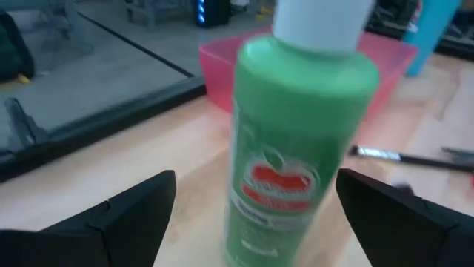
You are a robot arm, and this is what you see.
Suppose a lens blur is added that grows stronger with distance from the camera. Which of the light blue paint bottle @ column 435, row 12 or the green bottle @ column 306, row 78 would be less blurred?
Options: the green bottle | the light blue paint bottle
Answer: the green bottle
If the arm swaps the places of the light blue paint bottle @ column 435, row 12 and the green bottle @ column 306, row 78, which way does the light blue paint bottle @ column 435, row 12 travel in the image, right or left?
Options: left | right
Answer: left
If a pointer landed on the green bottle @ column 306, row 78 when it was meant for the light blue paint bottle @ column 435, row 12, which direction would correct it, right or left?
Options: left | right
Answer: right
